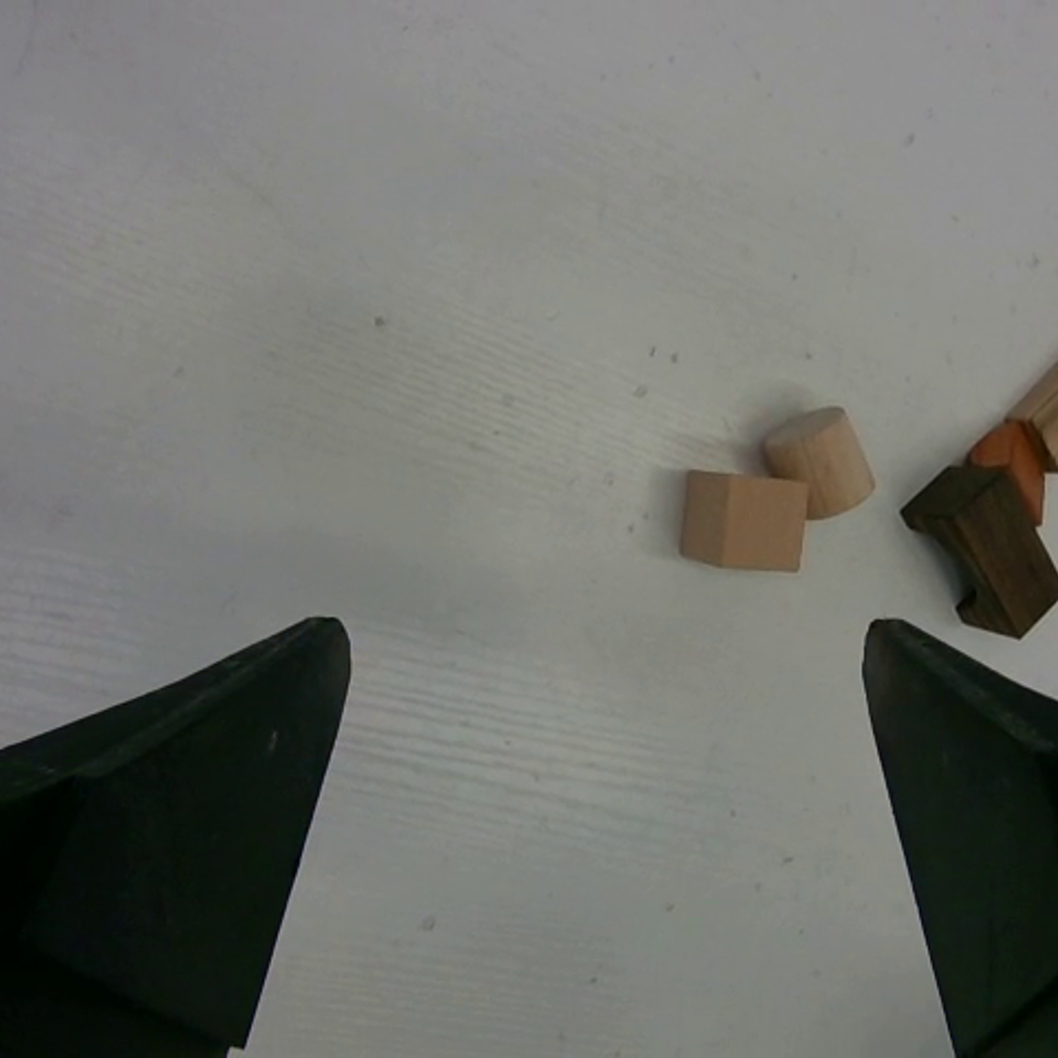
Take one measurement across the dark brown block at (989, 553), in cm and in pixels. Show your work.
True span ≈ 6.6 cm
Edges: (942, 471), (1030, 624)
Apparent span = √((1030 − 942)² + (624 − 471)²) = 177 px
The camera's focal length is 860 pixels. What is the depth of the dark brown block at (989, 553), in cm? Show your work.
Depth = focal length × true span ÷ apparent span = 860 × 6.6 ÷ 177 = 32.1 cm
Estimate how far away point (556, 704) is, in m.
0.29
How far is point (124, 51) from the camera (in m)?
0.22
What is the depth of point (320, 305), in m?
0.24
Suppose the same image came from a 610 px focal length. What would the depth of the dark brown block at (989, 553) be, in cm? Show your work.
Depth = focal length × true span ÷ apparent span = 610 × 6.6 ÷ 177 = 22.7 cm
